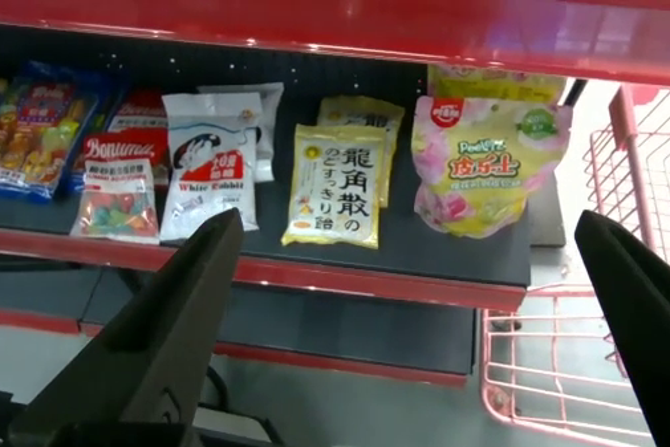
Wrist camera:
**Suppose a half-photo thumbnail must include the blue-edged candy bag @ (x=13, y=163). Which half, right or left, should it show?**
left

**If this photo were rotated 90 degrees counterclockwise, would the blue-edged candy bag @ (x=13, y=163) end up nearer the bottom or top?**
bottom

